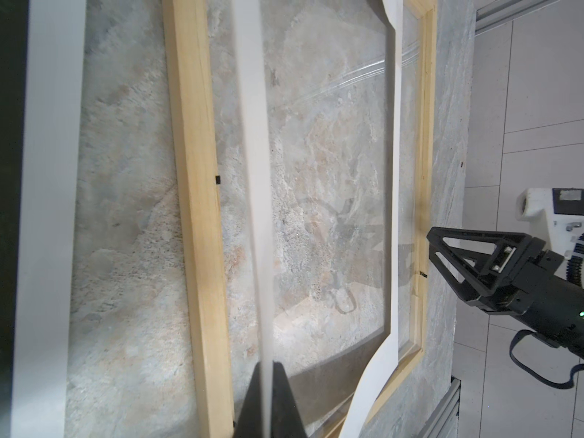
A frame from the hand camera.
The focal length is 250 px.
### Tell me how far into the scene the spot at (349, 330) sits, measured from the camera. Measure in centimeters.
25.2 cm

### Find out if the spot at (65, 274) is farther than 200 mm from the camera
no

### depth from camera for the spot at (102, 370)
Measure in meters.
0.100 m

